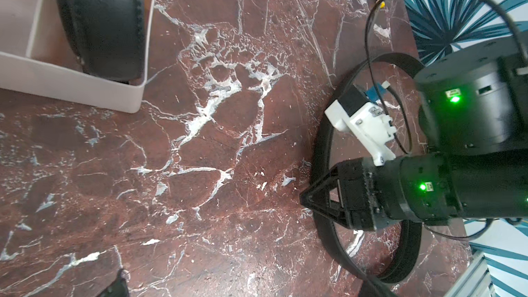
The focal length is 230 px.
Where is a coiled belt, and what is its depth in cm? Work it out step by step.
Position in the image: (98, 10)
Edges: (60, 16), (144, 9)
Apparent span = sqrt((144 - 60)**2 + (16 - 9)**2) = 84 px
Actual span ~ 4.3 cm
Distance = focal length * actual span / apparent span = 230 * 4.3 / 84 = 11.8 cm
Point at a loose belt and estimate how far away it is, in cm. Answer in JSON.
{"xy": [408, 257], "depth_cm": 40.7}
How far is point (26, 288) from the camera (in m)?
0.187
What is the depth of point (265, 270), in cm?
28.9
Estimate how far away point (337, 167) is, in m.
0.257
